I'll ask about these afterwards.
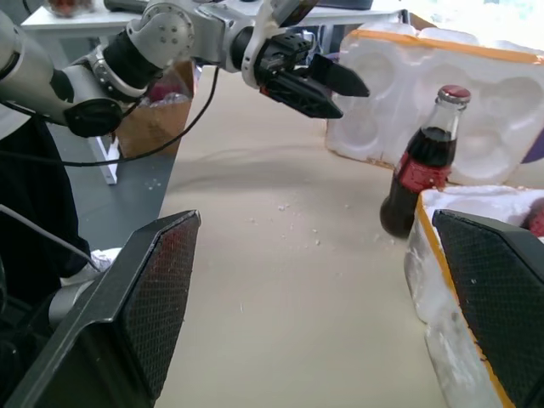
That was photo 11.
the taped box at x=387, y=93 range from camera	0.43 meters.
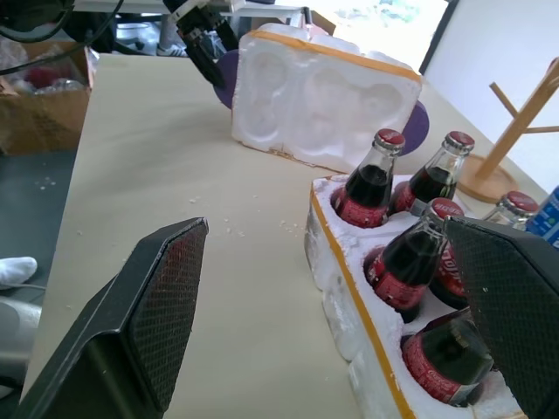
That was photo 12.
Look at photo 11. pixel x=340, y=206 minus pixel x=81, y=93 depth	0.09 meters.
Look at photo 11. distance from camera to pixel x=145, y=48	0.35 meters.
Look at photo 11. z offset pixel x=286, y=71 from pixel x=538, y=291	0.29 meters.
